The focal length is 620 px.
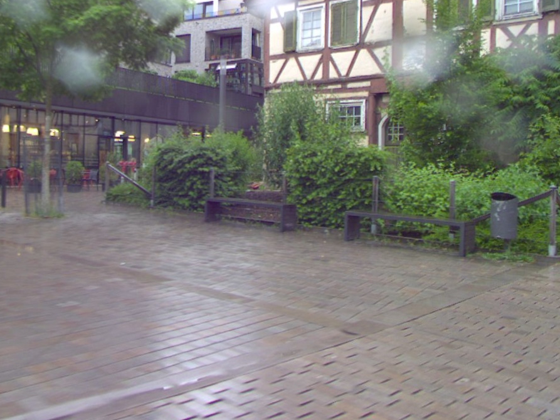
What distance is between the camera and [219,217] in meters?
13.6

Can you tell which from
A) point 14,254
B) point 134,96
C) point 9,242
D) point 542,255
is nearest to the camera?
point 14,254

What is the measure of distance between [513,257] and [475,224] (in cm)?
127

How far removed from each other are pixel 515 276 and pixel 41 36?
923cm

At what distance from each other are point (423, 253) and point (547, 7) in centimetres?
863

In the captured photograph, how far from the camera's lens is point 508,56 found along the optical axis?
15.1 metres

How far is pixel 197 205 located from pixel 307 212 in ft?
10.2

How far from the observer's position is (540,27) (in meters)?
15.9

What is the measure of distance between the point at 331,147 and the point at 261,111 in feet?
15.5

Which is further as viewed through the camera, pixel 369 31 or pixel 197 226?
pixel 369 31

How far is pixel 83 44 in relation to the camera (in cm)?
1183

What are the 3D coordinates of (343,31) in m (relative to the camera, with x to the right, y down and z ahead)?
(1.85, -5.11, 18.86)

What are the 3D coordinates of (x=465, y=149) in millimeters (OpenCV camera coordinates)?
(3644, -1206, 13460)

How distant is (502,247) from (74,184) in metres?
16.8

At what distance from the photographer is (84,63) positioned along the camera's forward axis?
15.1 metres

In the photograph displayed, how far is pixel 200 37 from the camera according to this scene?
51.8m

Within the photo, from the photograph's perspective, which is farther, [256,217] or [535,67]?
[535,67]

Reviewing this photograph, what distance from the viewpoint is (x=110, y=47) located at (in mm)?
13039

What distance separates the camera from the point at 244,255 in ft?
29.9

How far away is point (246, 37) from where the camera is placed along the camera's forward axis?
4999 cm

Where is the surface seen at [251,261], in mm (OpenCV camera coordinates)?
(-406, 665, 8654)

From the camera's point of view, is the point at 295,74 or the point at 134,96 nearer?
the point at 295,74

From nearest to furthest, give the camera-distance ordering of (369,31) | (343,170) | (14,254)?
(14,254), (343,170), (369,31)
